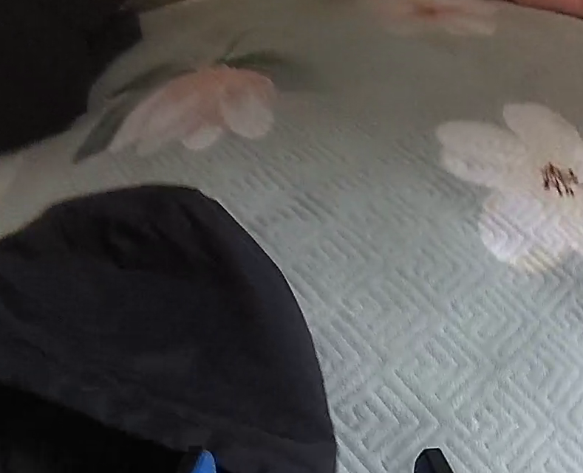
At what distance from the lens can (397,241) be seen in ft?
0.89

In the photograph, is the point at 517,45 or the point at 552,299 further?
the point at 517,45

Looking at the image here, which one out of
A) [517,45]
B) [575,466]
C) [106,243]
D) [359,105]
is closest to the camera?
[575,466]

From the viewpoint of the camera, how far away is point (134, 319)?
200 millimetres

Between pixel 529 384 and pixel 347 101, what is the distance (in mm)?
266

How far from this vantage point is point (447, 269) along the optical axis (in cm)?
25.7

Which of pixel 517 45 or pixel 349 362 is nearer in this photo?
pixel 349 362

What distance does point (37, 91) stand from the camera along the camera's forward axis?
38.7 cm

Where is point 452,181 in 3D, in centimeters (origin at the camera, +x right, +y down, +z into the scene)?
(11.1, -4.2, 30.3)

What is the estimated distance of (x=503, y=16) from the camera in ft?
1.64

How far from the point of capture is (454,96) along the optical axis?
14.66 inches

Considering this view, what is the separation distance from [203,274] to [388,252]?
11.3 cm

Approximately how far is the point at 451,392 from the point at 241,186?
0.19 metres

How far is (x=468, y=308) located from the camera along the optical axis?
0.24 meters

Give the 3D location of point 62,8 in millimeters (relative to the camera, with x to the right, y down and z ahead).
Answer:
(-259, -278, 428)

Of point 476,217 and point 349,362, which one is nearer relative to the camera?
point 349,362

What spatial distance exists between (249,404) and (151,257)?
0.317 ft

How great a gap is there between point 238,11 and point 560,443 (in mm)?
582

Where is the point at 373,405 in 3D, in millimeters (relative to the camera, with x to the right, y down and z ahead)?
(40, 82, 208)

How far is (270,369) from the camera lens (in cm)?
18.2

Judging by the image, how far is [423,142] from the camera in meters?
0.33

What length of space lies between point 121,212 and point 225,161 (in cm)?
11.3

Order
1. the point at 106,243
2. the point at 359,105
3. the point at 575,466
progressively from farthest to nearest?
the point at 359,105, the point at 106,243, the point at 575,466
